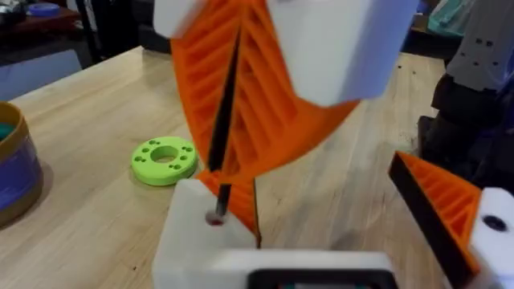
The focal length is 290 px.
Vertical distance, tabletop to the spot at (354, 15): 27.0 centimetres
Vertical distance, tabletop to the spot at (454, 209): 19.1 centimetres
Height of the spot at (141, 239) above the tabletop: 0.0 centimetres
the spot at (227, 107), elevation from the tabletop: 23.1 centimetres
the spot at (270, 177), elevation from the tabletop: 0.0 centimetres
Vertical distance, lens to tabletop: 28.4 centimetres
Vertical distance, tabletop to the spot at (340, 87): 25.5 centimetres
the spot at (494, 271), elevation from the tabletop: 18.0 centimetres
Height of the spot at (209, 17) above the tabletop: 25.8 centimetres
